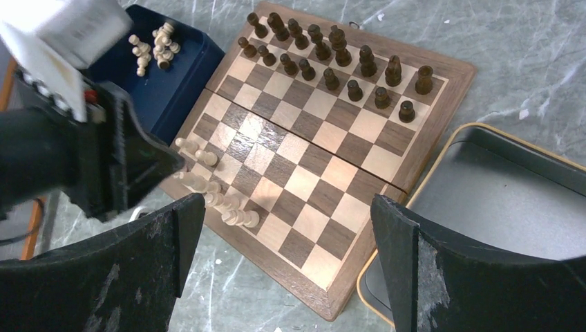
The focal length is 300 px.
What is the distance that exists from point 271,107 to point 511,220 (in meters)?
0.271

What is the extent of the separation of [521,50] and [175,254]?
370 millimetres

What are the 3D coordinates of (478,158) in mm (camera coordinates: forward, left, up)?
(290, -176, 6)

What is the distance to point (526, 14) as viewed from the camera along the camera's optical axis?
313mm

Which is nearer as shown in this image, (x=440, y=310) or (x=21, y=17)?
(x=440, y=310)

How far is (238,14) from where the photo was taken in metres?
0.450

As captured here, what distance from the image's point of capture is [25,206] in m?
0.501

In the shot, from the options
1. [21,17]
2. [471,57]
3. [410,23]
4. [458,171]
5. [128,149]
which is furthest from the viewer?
[410,23]

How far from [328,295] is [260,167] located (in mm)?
154

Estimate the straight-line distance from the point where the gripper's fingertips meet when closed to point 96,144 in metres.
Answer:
0.132

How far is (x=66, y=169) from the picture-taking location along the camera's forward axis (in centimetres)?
18.8

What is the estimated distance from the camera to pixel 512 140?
0.243 metres

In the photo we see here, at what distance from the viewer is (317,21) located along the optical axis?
0.369 meters

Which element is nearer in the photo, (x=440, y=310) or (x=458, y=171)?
(x=440, y=310)

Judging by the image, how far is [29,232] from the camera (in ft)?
1.485

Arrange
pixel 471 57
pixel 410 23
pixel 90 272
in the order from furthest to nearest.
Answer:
1. pixel 410 23
2. pixel 471 57
3. pixel 90 272

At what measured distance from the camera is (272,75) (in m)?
0.371

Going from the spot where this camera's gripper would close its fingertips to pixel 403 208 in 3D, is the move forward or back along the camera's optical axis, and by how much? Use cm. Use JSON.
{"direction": "back", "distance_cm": 3.0}

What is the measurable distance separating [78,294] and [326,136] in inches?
11.00

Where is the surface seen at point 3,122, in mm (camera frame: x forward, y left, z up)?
(168, 167, 24)

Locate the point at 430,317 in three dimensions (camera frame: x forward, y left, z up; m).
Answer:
(0.083, -0.037, -0.042)

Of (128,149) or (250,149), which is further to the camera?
(250,149)

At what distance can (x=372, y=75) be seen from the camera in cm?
32.7

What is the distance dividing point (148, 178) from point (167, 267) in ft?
0.565

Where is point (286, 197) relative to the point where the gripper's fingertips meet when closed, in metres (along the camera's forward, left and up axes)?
(0.177, 0.007, -0.017)

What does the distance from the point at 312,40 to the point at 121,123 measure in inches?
8.45

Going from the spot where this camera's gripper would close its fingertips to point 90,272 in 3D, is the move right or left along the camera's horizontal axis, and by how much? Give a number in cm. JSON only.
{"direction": "left", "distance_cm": 4.3}
